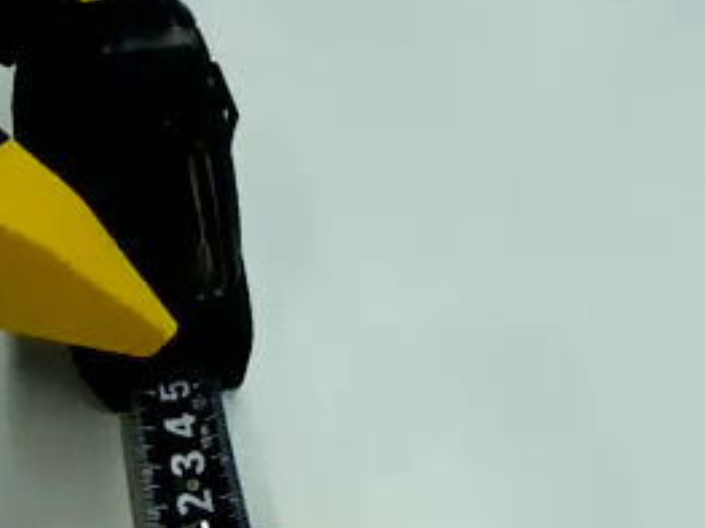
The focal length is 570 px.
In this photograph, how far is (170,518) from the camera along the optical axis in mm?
105

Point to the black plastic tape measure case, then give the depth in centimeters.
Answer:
(202,194), 11.0 centimeters

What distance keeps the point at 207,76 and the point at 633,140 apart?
0.22 meters

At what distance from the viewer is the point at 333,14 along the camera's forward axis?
28.1 cm

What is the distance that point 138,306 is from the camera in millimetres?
93

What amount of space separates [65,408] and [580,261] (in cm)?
17.6

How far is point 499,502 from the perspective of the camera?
0.454ft

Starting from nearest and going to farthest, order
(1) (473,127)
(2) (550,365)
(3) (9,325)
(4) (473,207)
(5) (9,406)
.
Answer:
(3) (9,325) → (5) (9,406) → (2) (550,365) → (4) (473,207) → (1) (473,127)

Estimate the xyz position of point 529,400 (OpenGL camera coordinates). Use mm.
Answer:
(53, -39, -158)

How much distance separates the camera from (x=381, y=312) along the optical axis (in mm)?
170

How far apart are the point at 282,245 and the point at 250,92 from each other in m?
0.09

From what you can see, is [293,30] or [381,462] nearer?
[381,462]

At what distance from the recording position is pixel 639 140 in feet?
0.82

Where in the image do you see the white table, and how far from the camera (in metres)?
(556, 210), 0.209 metres

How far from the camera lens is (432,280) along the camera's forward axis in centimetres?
18.0

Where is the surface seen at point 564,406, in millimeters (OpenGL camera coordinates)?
(65, -41, -159)

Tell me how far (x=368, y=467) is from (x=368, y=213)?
88 millimetres

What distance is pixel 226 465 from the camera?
0.12 metres

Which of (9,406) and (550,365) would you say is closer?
(9,406)

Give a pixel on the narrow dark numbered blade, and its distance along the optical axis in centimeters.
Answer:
(186, 475), 11.2 centimeters
